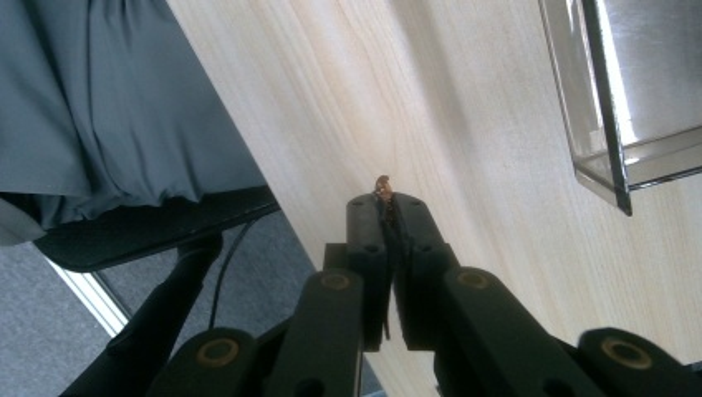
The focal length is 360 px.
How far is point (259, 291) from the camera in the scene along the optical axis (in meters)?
0.963

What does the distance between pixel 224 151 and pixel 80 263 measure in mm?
302

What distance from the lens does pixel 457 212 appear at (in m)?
0.194

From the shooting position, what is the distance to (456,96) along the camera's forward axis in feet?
0.575

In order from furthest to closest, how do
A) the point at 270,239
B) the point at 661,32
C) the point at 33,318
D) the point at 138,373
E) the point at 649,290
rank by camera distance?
the point at 33,318 → the point at 270,239 → the point at 138,373 → the point at 649,290 → the point at 661,32

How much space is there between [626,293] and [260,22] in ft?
0.804

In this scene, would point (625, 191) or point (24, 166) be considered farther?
point (24, 166)

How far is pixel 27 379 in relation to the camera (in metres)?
1.139

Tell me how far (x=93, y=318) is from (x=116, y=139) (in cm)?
106.7

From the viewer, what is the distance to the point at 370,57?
172 millimetres

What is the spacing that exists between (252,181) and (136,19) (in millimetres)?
131

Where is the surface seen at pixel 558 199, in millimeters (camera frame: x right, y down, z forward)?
(109, 1, 188)

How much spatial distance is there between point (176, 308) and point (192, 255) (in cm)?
10.8

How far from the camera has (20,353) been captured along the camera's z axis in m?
1.106

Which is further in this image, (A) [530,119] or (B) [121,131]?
(B) [121,131]

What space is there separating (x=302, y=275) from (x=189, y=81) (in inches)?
30.59

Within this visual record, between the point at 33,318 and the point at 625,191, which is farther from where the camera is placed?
the point at 33,318

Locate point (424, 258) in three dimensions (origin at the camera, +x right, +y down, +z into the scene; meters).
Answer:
(0.016, 0.013, 0.077)

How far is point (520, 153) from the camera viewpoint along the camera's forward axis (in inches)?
7.16

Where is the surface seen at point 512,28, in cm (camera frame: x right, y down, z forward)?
(7.4, -7.8, 16.4)

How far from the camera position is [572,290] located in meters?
0.205

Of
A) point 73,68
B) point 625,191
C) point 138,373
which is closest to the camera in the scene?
point 625,191

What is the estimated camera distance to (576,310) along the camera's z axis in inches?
8.23
